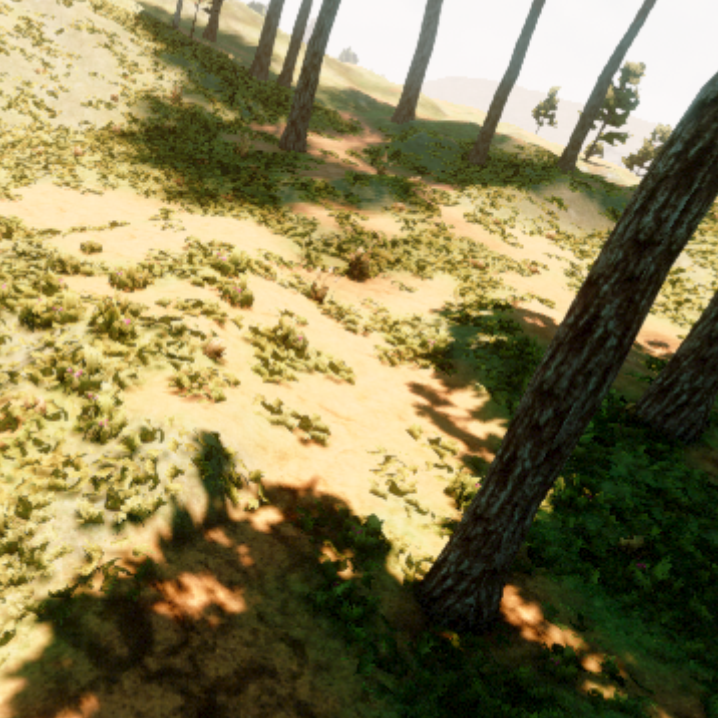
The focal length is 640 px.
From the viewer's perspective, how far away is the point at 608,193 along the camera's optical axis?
97.4 ft

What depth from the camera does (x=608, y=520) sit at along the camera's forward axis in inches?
364

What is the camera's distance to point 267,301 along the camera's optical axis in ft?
42.9

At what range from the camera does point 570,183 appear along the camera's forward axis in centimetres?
2872

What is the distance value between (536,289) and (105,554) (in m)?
15.6

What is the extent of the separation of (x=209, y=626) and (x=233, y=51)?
4234cm

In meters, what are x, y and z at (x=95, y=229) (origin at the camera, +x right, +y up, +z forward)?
(-6.20, 3.00, 14.70)

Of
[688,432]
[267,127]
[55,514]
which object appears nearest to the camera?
[55,514]

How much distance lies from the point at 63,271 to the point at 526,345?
942 cm

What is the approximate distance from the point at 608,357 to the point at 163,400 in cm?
533

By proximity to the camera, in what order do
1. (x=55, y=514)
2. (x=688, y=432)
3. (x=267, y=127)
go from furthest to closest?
1. (x=267, y=127)
2. (x=688, y=432)
3. (x=55, y=514)

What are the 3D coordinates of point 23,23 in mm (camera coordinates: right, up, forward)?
(-14167, 13982, 26910)

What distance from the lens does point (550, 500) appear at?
32.3 ft

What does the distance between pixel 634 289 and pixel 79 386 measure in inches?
254

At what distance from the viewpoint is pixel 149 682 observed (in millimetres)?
5069

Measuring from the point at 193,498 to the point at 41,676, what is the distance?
2611 mm

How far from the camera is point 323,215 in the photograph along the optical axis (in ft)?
65.0

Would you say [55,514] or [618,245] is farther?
[55,514]

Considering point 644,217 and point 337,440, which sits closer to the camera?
point 644,217

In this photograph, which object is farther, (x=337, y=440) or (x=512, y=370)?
(x=512, y=370)

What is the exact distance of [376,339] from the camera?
13746 millimetres

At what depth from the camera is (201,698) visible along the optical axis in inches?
200

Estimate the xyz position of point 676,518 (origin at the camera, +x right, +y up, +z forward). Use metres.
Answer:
(4.31, -2.27, 9.49)
